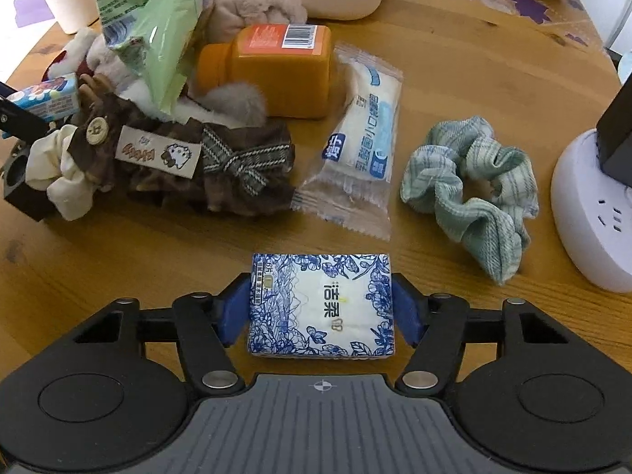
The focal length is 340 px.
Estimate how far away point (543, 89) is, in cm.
22.9
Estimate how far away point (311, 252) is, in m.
0.17
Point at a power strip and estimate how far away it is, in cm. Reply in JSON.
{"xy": [606, 211], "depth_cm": 14.7}
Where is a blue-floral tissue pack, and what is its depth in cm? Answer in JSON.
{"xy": [322, 304], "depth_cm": 12.1}
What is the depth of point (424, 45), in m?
0.25
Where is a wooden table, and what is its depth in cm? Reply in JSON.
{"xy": [143, 270], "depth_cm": 17.1}
